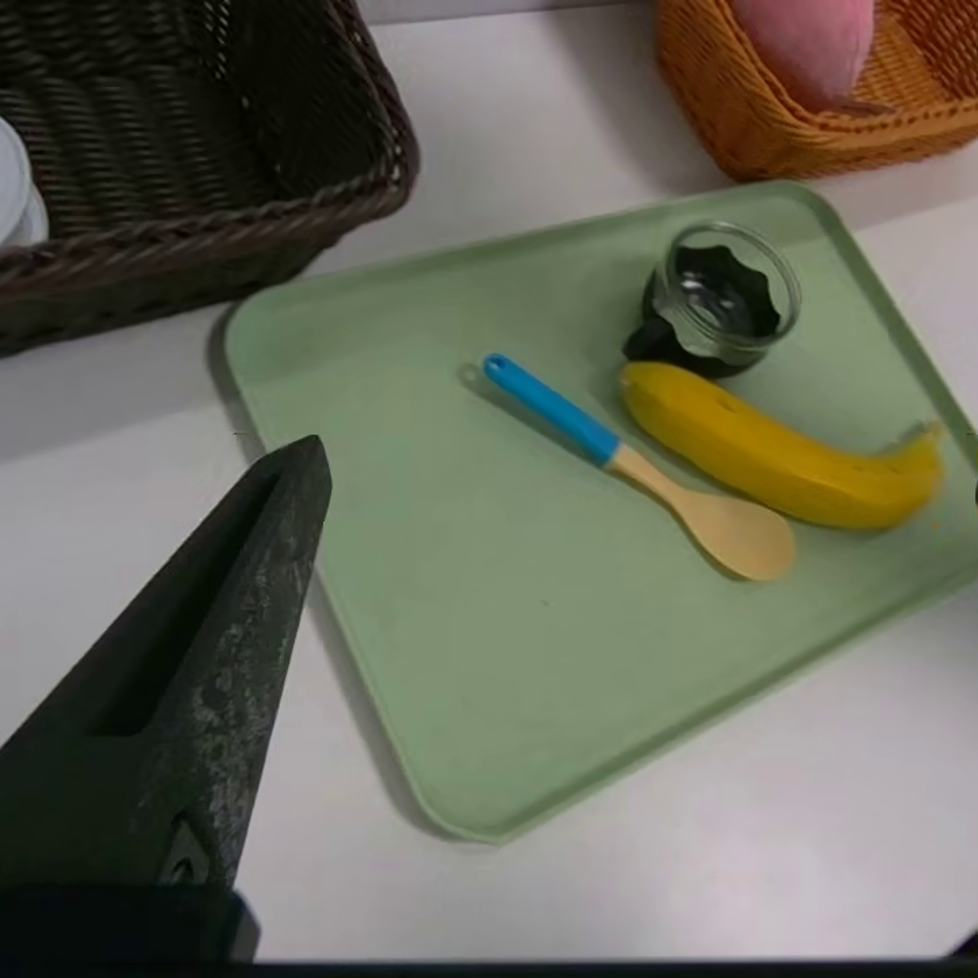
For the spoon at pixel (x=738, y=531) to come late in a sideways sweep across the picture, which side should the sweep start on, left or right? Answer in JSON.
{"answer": "left"}
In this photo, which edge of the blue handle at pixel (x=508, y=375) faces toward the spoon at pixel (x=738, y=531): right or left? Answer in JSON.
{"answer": "right"}
